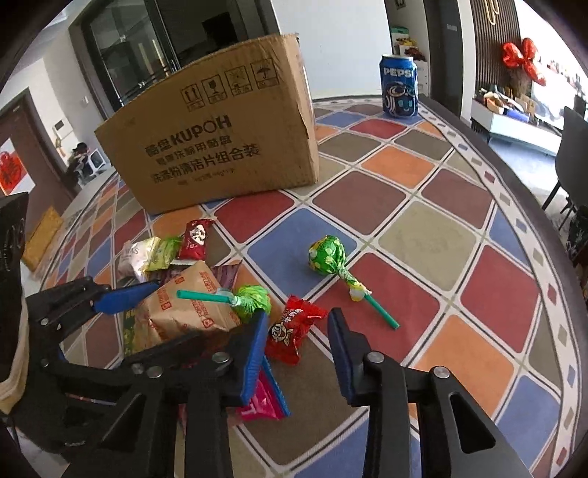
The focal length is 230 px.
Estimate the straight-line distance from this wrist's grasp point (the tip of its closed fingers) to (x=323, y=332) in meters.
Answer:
0.020

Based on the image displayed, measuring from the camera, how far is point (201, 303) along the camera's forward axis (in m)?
0.126

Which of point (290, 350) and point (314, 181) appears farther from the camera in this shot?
point (314, 181)

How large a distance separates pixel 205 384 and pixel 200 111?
0.636 feet

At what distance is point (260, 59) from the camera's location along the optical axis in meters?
0.118

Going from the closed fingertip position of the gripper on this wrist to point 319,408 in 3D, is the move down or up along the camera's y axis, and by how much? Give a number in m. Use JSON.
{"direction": "down", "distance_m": 0.050}

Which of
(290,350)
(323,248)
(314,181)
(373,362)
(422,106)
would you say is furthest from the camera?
(422,106)

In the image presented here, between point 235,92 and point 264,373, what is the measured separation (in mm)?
197

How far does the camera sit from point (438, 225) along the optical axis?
161mm

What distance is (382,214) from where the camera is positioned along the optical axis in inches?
7.10

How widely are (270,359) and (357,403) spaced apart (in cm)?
7.6

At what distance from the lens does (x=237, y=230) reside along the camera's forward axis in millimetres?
206

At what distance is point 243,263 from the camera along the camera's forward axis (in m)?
0.181

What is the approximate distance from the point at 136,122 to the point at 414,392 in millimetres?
280

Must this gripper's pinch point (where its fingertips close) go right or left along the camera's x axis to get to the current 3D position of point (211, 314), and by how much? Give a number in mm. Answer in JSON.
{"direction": "left", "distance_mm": 52}

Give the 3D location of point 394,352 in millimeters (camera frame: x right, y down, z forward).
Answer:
(57, 58, 115)

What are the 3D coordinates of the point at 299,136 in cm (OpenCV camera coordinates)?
(0.2, -9.9, 17.4)

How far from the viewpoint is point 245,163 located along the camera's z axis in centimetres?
19.8

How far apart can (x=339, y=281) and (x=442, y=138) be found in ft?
0.888

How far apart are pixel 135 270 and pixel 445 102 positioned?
11.519ft

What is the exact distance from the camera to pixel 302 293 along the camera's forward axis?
153 mm

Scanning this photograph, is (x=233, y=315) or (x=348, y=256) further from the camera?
(x=348, y=256)

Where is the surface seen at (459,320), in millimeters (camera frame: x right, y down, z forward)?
(104, 43, 114)

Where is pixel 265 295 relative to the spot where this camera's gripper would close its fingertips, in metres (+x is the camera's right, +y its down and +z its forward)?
(-0.022, -0.009, 0.016)

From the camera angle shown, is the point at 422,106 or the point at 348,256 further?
the point at 422,106

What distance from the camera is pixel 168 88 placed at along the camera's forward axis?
0.128 metres

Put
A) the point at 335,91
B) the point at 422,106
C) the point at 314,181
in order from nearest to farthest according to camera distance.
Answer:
the point at 314,181 < the point at 422,106 < the point at 335,91
